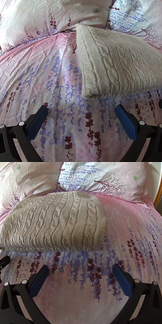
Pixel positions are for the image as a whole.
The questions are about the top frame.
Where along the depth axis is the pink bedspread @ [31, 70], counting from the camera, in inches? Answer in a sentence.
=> From the viewpoint of this photo, the pink bedspread @ [31, 70] is 6.2 inches away.
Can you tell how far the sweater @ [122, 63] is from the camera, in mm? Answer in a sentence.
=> The sweater @ [122, 63] sits 101 millimetres from the camera.
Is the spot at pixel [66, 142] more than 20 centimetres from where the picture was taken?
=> no
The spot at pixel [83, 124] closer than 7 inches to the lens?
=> yes
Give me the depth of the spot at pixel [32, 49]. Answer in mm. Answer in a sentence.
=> From the viewpoint of this photo, the spot at pixel [32, 49] is 217 millimetres away.
